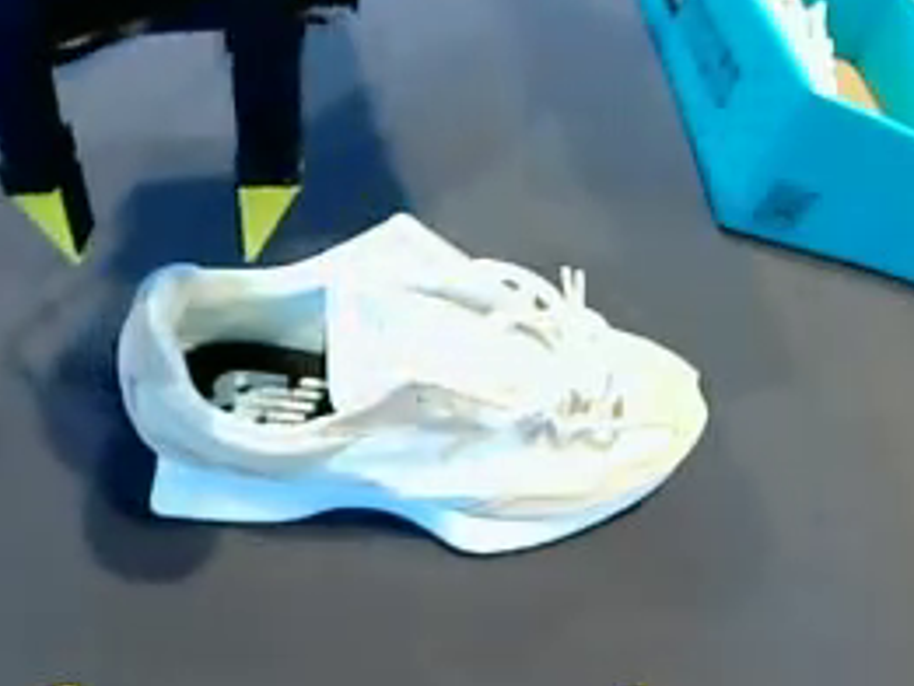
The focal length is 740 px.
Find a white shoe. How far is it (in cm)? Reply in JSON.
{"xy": [411, 379], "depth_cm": 26.3}
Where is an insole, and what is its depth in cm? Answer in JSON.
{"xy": [271, 383], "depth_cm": 34.3}
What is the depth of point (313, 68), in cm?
52.1
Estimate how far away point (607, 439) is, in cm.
32.2
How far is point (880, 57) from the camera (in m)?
0.589
